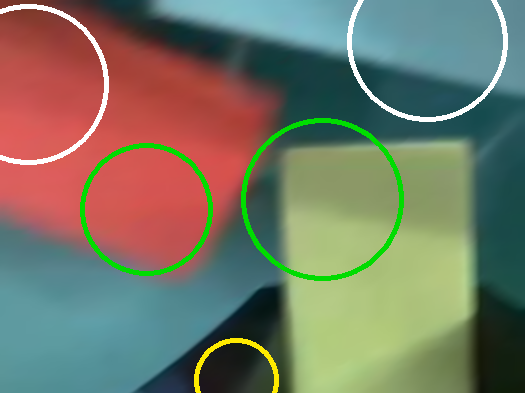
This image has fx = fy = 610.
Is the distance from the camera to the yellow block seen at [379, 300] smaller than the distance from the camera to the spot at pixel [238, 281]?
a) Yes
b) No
a
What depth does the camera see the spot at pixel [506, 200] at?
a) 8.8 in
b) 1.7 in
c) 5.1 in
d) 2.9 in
c
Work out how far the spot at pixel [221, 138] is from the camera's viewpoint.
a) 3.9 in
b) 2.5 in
a
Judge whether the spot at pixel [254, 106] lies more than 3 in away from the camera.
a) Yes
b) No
a
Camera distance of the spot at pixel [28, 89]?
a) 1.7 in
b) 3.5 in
b
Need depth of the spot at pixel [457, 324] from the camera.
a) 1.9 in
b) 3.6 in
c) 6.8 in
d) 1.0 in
b
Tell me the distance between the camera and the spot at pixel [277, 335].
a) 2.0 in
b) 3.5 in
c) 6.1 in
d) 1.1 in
b
